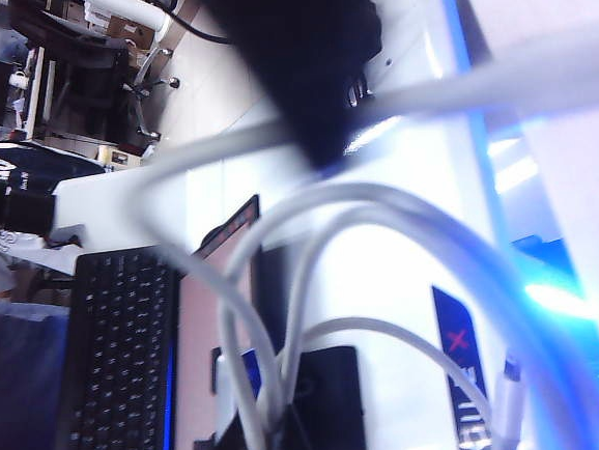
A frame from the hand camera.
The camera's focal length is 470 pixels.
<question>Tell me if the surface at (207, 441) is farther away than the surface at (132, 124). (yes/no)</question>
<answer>no</answer>
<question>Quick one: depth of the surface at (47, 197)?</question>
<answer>approx. 77cm</answer>
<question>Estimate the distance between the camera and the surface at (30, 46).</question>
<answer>approx. 368cm</answer>
